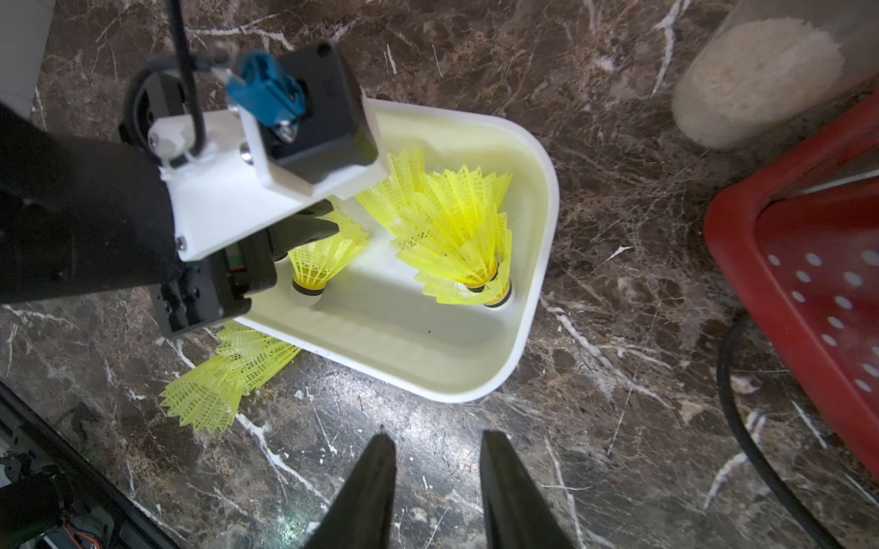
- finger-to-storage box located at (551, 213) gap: 12.7 cm
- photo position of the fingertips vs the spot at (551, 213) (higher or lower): lower
